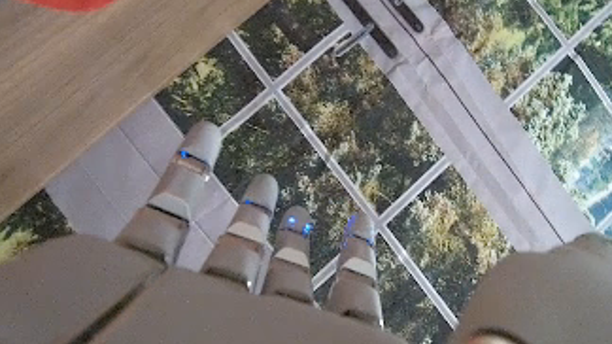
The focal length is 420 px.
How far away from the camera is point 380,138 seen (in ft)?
1.694

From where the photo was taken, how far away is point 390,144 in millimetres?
516

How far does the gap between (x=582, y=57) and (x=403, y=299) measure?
38.0 centimetres

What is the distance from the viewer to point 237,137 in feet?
1.703

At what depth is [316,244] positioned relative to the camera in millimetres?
506

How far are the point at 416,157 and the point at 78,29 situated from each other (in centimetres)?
36.1

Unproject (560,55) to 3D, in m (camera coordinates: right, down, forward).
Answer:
(0.337, -0.142, 0.527)

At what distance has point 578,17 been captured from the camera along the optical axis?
0.533 m

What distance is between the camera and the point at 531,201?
51.2cm

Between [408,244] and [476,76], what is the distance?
21.7cm

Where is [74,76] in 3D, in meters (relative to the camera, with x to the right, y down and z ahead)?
(-0.191, -0.073, 0.386)

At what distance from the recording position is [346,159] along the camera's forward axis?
515 millimetres

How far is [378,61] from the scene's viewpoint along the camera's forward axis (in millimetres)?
525

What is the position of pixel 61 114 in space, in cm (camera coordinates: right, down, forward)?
(-21.8, -4.7, 41.6)

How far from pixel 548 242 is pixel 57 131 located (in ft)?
1.861

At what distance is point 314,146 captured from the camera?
51.8cm

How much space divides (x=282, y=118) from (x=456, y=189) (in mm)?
231

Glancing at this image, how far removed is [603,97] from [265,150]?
44.9cm
